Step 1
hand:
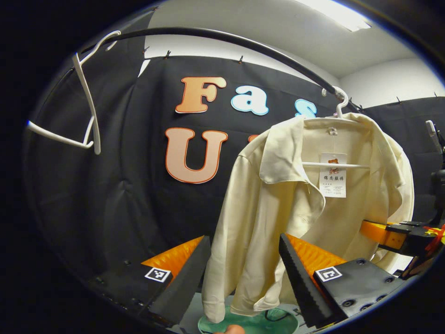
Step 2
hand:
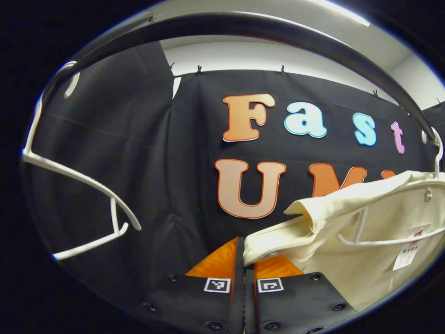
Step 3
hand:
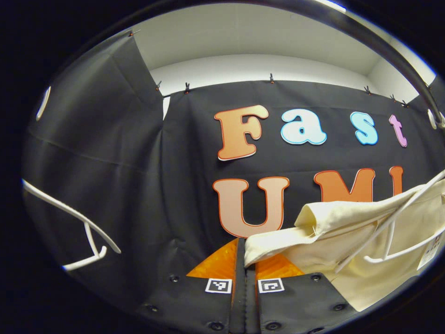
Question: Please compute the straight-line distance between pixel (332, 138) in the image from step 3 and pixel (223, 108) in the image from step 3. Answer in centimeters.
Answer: Best guess: 63.5 centimetres.

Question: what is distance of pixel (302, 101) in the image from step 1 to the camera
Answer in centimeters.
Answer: 87.2 centimetres or so.

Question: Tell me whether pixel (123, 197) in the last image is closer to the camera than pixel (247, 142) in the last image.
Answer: Yes.

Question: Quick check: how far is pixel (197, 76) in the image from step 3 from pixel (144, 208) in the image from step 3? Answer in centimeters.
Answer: roughly 127.7 centimetres

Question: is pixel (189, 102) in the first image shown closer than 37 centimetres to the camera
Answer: No.

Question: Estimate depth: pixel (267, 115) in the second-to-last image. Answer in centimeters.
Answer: Its depth is about 71.0 centimetres.

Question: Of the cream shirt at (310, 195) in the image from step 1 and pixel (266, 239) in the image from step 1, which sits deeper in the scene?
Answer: The farther one is pixel (266, 239) in the image from step 1.

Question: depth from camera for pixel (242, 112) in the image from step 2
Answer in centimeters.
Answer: Estimated at 73.8 centimetres.

